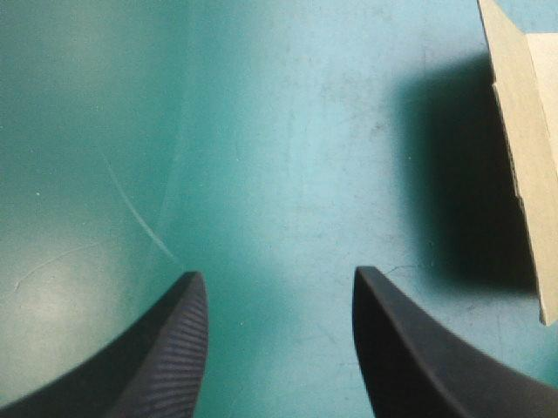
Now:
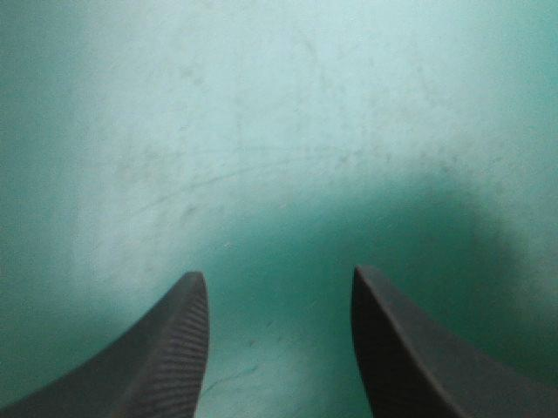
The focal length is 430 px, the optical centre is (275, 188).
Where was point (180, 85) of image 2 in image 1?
[369, 22]
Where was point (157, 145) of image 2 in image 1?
[347, 74]
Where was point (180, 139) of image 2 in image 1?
[367, 70]
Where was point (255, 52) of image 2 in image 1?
out of view
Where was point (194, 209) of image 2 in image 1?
[375, 131]
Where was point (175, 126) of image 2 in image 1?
[363, 58]
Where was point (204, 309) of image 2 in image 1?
on the gripper
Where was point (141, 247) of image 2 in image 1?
[330, 158]
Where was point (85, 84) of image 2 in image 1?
[293, 23]
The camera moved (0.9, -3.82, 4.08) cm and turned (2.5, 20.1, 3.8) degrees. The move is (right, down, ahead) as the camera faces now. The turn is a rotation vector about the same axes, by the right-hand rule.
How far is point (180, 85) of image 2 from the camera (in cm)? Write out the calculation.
In image 1: (369, 22)
Lens distortion: small
With the camera's turn undone = (369, 22) rotated by (-2.5, -20.1, -3.8) degrees = (206, 44)
Parallax in y = 44 - 85 = -41 px
Pixels from centre = 44 - 188 = -144 px
Depth = (focal length * move down - pixels from centre * move ahead) / parallax = (430 * (-3.82) - (-144) * 4.08) / (-41) = (-1642.6 - (-587.52)) / (-41) = -1055.08 / (-41) = 25.7 cm
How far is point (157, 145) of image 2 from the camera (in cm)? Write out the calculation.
In image 1: (347, 74)
Lens distortion: small
With the camera's turn undone = (347, 74) rotated by (-2.5, -20.1, -3.8) degrees = (188, 94)
Parallax in y = 94 - 145 = -51 px
Pixels from centre = 94 - 188 = -94 px
Depth = (focal length * move down - pixels from centre * move ahead) / parallax = (430 * (-3.82) - (-94) * 4.08) / (-51) = (-1642.6 - (-383.52)) / (-51) = -1259.08 / (-51) = 24.7 cm
